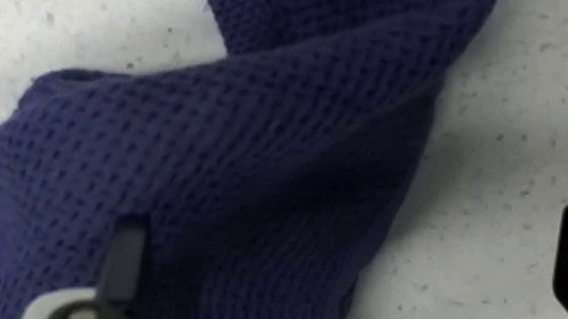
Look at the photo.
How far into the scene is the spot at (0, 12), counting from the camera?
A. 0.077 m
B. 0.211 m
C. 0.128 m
B.
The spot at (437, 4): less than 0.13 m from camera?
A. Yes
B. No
B.
